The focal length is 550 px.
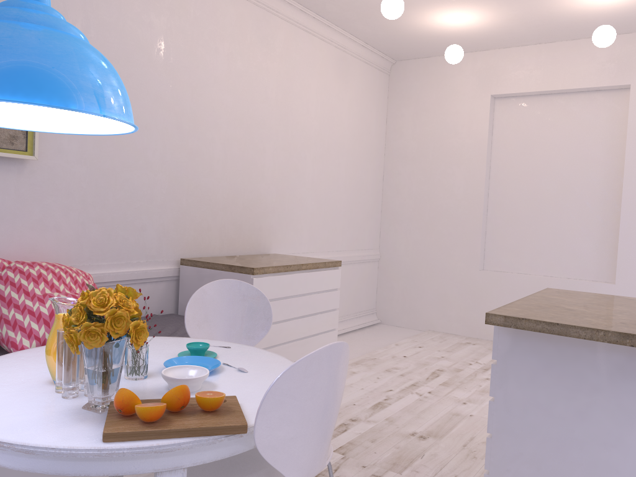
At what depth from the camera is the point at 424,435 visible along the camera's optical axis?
3050 mm

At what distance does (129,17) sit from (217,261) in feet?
5.23

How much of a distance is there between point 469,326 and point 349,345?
4.51 feet

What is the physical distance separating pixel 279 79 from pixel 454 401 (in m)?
2.84

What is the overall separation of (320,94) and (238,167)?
1312 mm

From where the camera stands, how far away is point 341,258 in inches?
218

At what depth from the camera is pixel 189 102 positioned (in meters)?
3.77

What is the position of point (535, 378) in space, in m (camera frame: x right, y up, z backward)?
(0.87, -0.56, -2.19)

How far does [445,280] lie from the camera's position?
5834 millimetres

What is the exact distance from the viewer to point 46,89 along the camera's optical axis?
1.28m

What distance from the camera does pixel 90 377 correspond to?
150 cm

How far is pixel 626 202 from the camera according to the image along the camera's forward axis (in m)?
4.90

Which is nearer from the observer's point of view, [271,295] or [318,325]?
[271,295]

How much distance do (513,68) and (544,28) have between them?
590 mm

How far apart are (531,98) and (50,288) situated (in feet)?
15.4

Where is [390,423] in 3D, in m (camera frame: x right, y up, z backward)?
(0.42, -1.08, -3.20)

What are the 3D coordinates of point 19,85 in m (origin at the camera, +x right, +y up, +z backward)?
(-0.68, 0.35, -1.25)

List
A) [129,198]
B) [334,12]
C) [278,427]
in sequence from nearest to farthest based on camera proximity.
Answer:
1. [278,427]
2. [129,198]
3. [334,12]

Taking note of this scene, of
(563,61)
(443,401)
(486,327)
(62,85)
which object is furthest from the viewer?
(486,327)

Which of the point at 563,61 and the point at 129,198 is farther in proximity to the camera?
the point at 563,61

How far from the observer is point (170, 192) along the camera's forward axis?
3688 millimetres

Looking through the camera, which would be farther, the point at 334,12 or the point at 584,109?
the point at 584,109

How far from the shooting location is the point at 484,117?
18.3 ft
